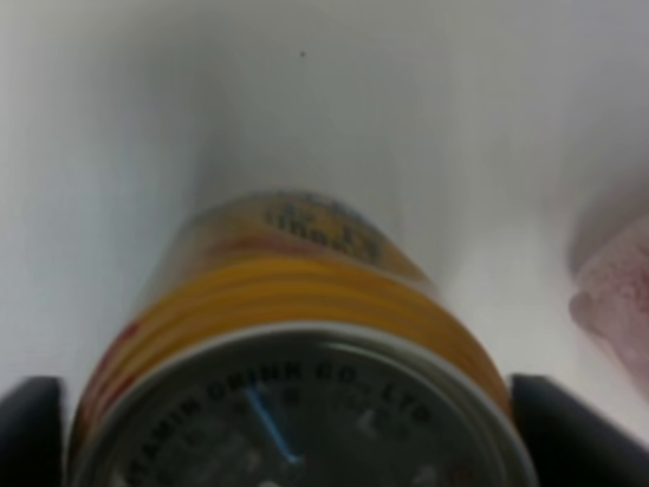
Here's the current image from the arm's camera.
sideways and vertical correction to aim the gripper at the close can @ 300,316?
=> right: 0 millimeters, up: 33 millimeters
